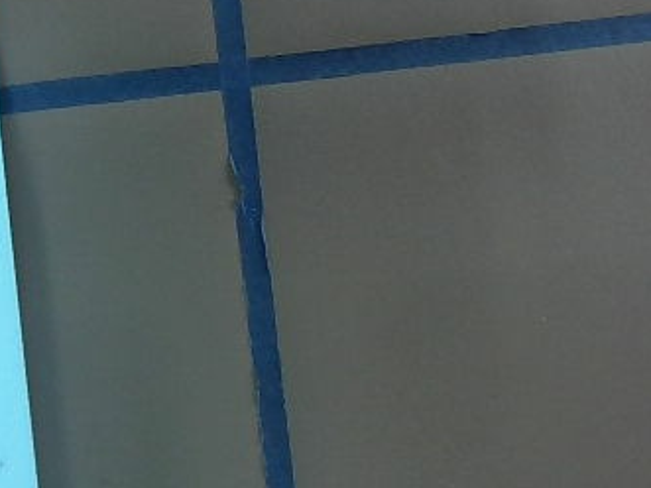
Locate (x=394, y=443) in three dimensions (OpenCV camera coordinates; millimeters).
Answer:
(25, 72, 331)

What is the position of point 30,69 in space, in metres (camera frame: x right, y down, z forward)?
(-0.105, -0.062, 0.321)

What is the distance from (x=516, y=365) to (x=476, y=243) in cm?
4.6

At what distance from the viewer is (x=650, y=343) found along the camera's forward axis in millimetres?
331

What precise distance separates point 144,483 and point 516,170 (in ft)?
0.572

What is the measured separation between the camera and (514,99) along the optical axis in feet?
1.067

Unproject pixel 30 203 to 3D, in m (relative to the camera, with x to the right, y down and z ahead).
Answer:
(-0.105, -0.014, 0.324)

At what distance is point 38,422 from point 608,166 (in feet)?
0.735

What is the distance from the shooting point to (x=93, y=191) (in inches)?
12.76

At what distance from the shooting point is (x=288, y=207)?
32.6cm

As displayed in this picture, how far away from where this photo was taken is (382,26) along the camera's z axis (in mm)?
323

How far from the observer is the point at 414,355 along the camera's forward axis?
1.081ft

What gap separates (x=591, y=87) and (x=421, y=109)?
2.43 inches

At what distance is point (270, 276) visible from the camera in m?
0.327

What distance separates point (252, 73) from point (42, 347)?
123 mm

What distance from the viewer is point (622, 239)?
1.078 feet

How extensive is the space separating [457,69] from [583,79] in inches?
1.80

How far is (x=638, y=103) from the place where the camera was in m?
0.326
